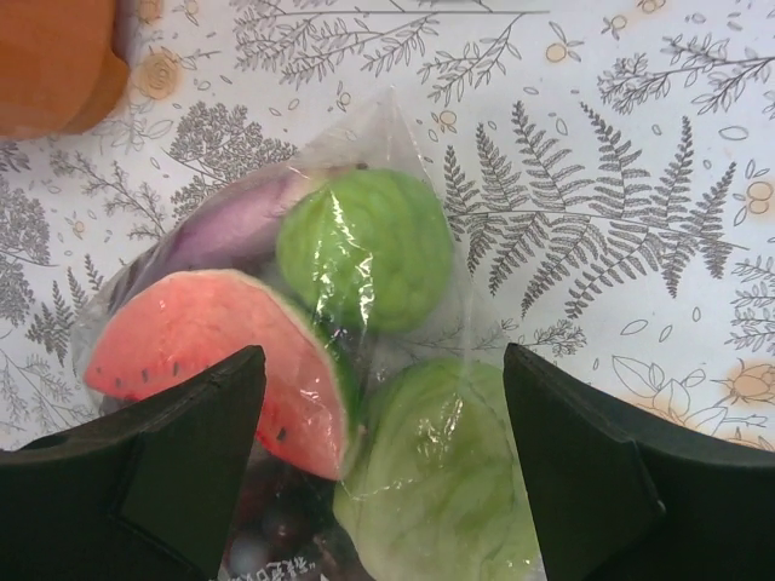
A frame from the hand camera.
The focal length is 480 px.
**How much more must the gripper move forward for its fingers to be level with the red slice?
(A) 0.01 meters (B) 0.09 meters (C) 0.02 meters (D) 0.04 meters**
D

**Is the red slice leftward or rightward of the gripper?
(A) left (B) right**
A

